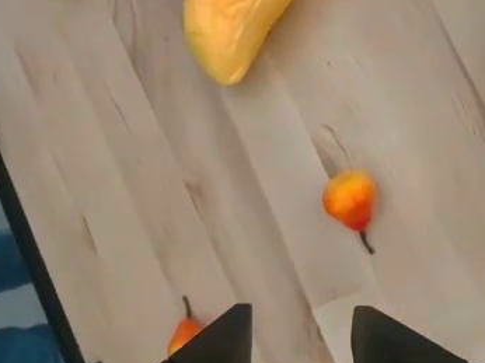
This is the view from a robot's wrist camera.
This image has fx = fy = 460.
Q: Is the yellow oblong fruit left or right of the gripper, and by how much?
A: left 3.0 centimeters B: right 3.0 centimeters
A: A: left 3.0 centimeters
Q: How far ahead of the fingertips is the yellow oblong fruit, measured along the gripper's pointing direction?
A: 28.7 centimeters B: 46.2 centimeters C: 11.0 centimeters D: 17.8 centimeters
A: D: 17.8 centimeters
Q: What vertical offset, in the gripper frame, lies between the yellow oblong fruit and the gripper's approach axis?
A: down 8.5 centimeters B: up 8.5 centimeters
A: B: up 8.5 centimeters
